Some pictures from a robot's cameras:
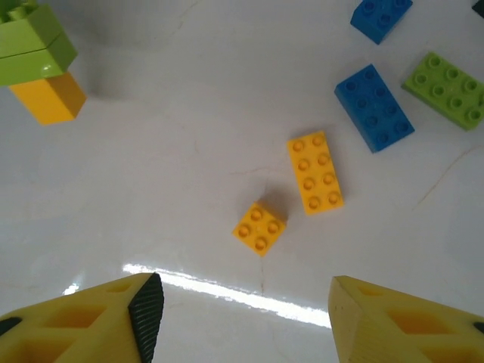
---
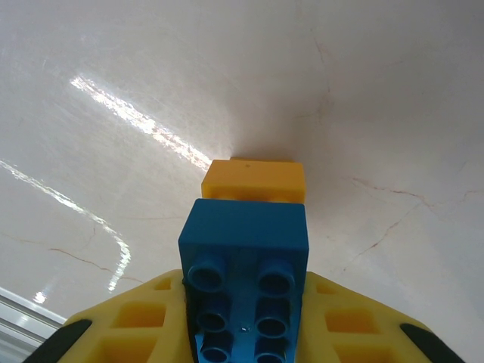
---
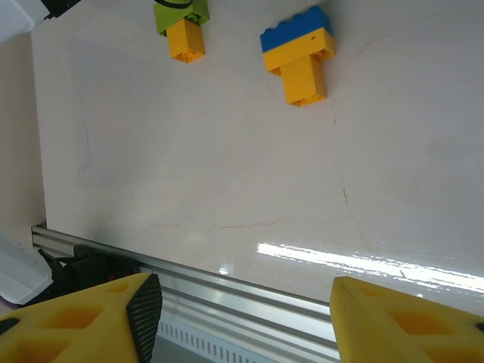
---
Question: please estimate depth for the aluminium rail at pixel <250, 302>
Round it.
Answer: Approximately 38 cm

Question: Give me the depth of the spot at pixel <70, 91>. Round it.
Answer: Approximately 58 cm

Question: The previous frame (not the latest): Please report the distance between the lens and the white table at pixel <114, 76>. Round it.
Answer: Approximately 13 cm

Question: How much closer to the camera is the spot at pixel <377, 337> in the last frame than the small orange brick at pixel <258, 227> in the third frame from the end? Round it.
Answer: 17 cm

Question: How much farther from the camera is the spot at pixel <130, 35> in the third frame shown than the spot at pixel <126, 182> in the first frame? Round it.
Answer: 17 cm

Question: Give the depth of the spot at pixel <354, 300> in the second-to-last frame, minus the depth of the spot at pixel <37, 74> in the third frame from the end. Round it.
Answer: -14 cm

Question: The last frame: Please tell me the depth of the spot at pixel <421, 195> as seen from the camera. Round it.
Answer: Approximately 26 cm

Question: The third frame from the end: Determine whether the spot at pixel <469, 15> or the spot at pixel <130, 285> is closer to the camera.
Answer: The spot at pixel <130, 285>

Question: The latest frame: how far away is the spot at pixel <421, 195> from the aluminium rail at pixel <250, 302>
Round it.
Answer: Approximately 24 cm

